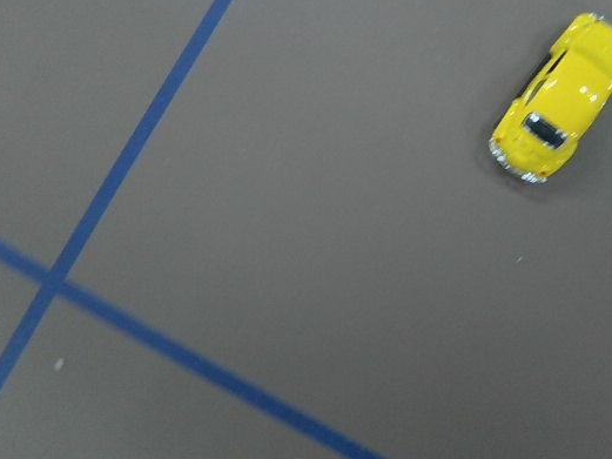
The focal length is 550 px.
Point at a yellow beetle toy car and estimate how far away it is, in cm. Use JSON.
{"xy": [591, 59], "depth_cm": 31.0}
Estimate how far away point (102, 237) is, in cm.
32.3
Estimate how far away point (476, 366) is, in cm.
30.8
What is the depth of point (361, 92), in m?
0.33
